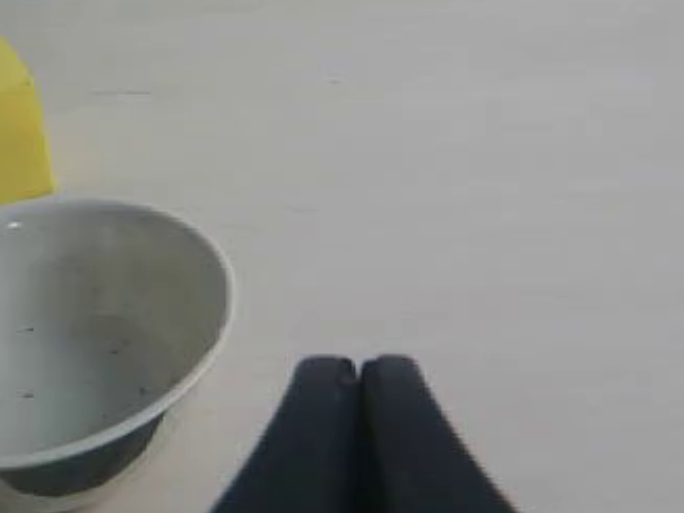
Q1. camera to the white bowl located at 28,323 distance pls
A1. 0.368 m.

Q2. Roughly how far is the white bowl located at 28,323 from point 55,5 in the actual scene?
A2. 0.322 m.

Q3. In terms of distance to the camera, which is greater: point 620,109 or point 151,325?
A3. Point 620,109.

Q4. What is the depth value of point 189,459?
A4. 0.353 m.

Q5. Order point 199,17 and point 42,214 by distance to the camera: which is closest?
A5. Point 42,214.

